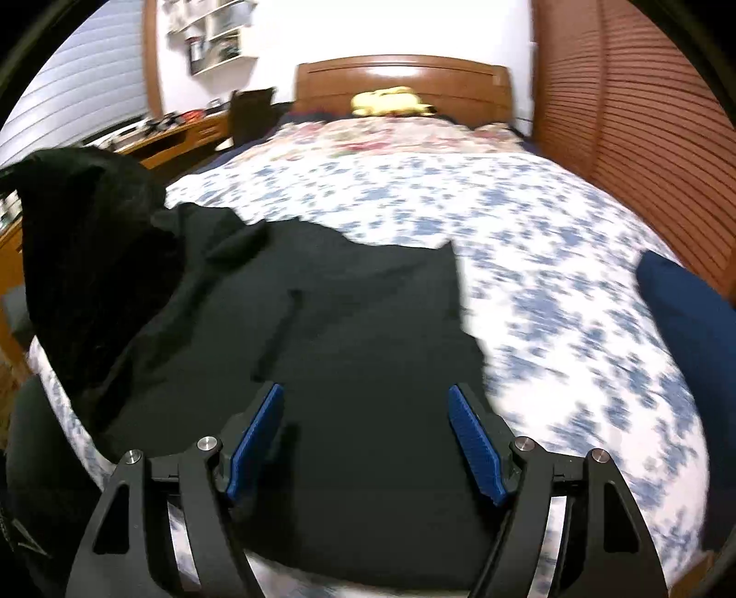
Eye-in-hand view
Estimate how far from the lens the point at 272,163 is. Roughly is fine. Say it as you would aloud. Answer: Eighty-one centimetres
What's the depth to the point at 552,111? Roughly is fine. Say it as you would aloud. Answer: Eighty-nine centimetres
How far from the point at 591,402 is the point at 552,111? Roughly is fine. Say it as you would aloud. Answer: One hundred forty-nine centimetres
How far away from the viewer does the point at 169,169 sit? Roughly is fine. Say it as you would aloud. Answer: One hundred twenty-three centimetres
